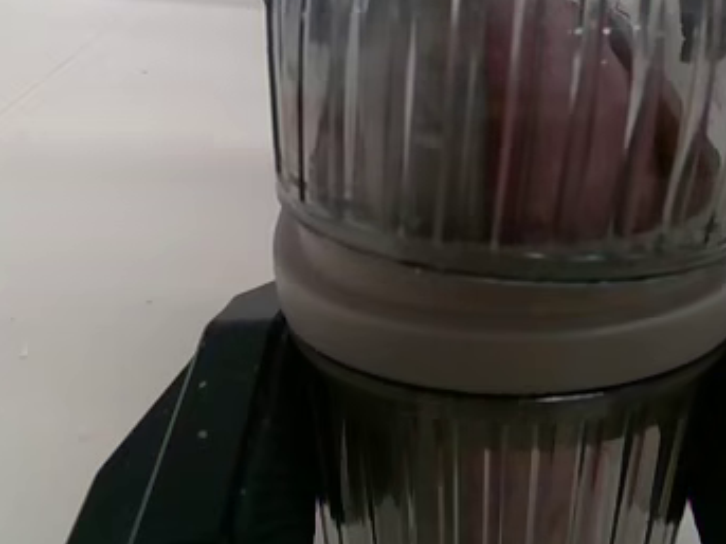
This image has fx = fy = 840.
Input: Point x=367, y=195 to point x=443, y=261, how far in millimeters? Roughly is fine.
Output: 8mm
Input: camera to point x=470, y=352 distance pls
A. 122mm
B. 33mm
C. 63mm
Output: C
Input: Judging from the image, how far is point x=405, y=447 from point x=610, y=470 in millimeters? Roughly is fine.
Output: 18mm
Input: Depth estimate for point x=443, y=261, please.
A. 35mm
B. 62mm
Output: B
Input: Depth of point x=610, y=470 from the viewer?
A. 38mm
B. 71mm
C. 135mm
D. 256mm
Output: B
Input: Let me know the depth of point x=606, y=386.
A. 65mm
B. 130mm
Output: A
